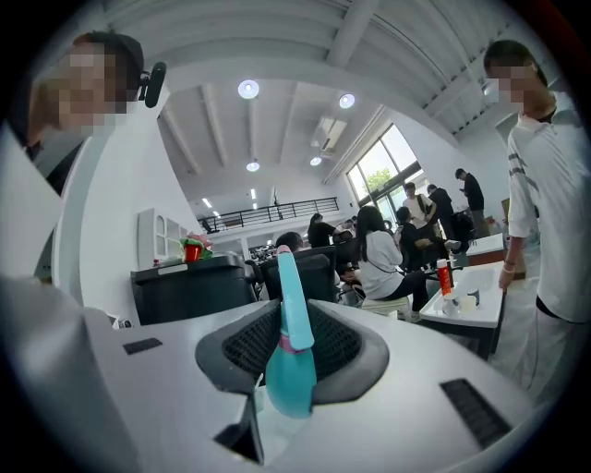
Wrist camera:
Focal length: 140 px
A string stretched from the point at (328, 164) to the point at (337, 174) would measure 0.6 m.
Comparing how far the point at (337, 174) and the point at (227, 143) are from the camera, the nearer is the point at (227, 143).
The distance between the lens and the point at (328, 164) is 6.3 m.
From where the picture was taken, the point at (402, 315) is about 1.1 m away.
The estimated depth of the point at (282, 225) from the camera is 6.3 m.
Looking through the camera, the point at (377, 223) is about 1.1 m away.
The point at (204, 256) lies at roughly 0.6 m from the camera.
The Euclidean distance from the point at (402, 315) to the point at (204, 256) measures 1.8 m.
